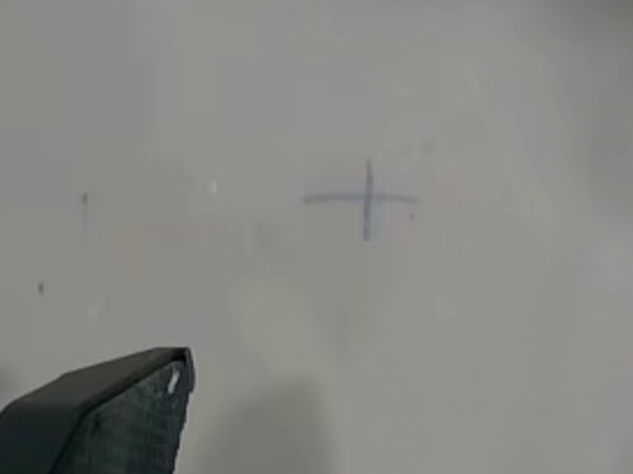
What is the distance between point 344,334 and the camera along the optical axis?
197 millimetres

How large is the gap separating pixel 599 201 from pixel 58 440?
205 millimetres

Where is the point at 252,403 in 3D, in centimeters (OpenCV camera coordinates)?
(-1.2, 3.3, 18.0)

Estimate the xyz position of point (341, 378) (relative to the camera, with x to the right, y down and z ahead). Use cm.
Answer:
(0.5, 3.0, 19.0)

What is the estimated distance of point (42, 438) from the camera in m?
0.074

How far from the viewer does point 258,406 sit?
0.592ft

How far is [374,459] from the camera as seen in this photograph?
0.181m

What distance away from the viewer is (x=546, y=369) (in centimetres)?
20.8

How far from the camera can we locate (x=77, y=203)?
0.197 m

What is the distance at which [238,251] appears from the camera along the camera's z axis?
20.2 centimetres

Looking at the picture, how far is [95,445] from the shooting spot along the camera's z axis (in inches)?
3.06

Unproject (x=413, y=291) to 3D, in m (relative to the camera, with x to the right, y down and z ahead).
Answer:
(0.023, 0.013, 0.210)

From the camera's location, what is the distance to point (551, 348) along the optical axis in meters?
0.213
